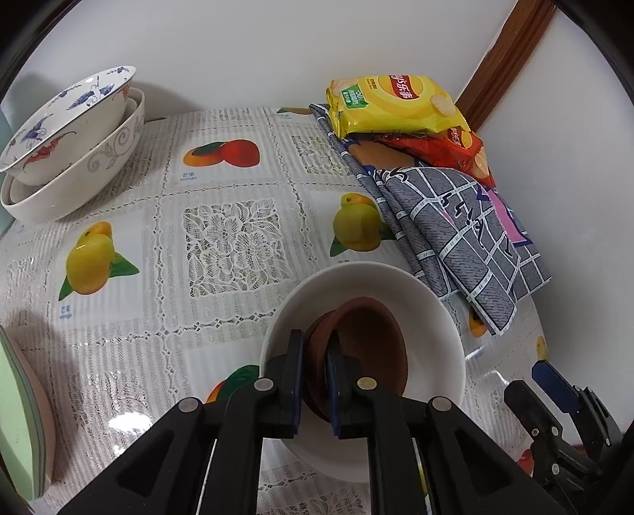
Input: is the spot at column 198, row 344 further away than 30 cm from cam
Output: nope
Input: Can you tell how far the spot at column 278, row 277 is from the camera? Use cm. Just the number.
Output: 18.2
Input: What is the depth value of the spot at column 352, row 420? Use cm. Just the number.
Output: 6.6
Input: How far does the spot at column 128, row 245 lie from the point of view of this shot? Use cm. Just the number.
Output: 15.5
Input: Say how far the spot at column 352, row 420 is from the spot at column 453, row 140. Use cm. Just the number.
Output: 38.1
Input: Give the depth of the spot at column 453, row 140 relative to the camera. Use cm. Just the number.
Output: 27.8
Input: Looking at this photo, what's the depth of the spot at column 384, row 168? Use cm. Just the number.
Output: 26.6
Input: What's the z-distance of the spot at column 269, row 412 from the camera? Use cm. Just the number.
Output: 6.8
